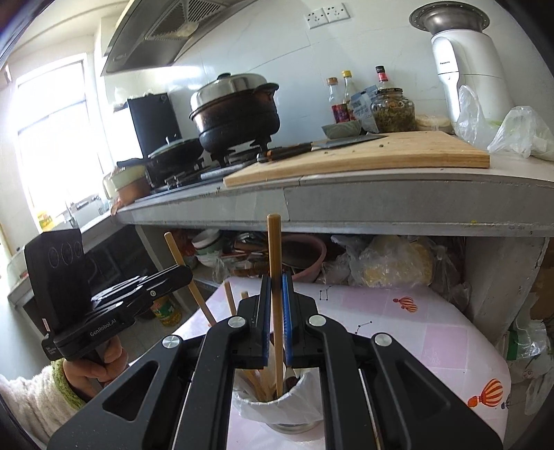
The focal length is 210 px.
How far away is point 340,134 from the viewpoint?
1.707 ft

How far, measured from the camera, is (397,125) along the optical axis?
436 millimetres

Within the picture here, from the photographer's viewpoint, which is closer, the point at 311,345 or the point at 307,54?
the point at 311,345

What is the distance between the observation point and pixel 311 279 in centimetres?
60.3

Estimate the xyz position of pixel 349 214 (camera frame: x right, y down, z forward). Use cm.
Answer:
(10.3, -2.0, 28.2)

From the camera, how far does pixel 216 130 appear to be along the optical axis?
544mm

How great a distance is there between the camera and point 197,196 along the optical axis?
449mm

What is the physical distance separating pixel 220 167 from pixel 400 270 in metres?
0.594

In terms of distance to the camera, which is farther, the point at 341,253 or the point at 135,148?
the point at 135,148

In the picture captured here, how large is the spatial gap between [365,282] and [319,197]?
0.323 metres

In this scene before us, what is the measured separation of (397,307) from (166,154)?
3.063 feet

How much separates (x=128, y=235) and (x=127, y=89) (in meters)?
1.143

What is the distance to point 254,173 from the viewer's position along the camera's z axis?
0.350m

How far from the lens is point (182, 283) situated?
0.551 feet

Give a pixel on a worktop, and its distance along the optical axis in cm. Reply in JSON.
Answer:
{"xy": [432, 321], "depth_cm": 30.7}

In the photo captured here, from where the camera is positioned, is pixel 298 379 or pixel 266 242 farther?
pixel 266 242

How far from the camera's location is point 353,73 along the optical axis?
58.1cm

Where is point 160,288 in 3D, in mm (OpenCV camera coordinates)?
(-94, 49, 154)
